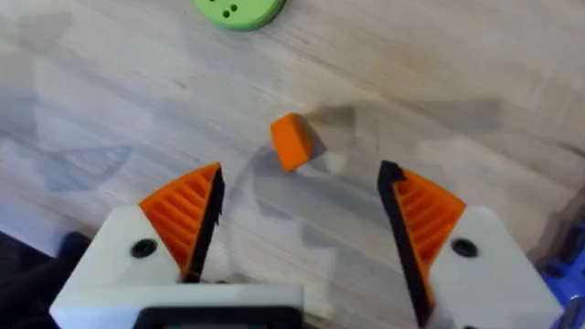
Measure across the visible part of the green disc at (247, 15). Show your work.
Real size ≈ 6.5 cm
Edge pixels: (204, 15), (276, 15)
Size in pixels = 276 - 204 = 72 px
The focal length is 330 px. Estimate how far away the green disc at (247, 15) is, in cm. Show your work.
Distance from the camera = focal length * real size / size in pixels = 330 * 6.5 / 72 = 29.8 cm
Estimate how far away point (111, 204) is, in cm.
35.5
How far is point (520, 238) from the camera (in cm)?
32.3
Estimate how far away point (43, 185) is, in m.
0.359
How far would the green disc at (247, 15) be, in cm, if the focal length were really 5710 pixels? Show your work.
Distance from the camera = focal length * real size / size in pixels = 5710 * 6.5 / 72 = 515.5 cm
